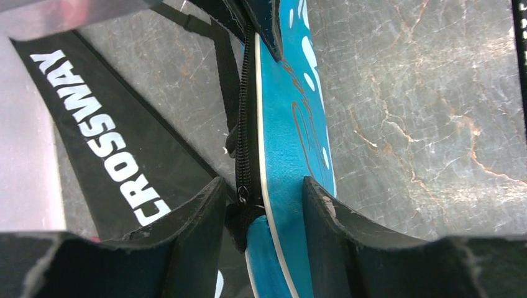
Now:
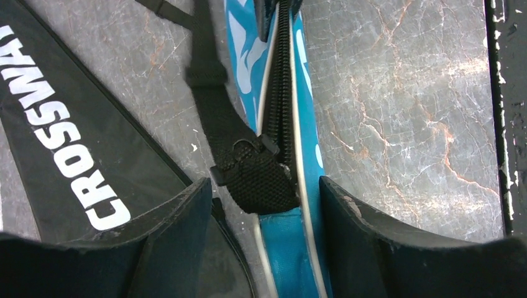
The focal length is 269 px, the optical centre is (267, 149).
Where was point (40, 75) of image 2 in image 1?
[89, 91]
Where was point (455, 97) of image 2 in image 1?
[480, 90]
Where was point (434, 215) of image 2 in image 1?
[461, 208]
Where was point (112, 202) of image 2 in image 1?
[155, 203]
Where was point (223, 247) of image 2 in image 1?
hidden
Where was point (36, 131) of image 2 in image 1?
[88, 142]
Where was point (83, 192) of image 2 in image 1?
[131, 194]
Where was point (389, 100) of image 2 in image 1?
[411, 96]
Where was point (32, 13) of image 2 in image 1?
[79, 37]
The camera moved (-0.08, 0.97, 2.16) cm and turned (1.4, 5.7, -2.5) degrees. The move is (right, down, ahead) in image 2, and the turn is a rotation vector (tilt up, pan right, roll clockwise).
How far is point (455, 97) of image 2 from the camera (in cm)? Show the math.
In image 1: (480, 90)
Lens distortion: small
Corrected for the turn = (480, 90) rotated by (-1.4, -5.7, 2.5) degrees = (441, 109)
Shift in x = 441 - 455 = -14 px
Pixels from centre = 441 - 267 = 174 px
Depth = (focal length × move right - pixels from centre × move ahead) / shift = (269 × (-0.08) - 174 × 2.16) / (-14) = (-21.52 - 375.84) / (-14) = -397.36 / (-14) = 28.4 cm
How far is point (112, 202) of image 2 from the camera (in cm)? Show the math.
In image 1: (155, 203)
Lens distortion: small
Corrected for the turn = (155, 203) rotated by (-1.4, -5.7, 2.5) degrees = (119, 207)
Shift in x = 119 - 112 = 7 px, too small to triangulate
Depth by eye ≈ 34.2 cm
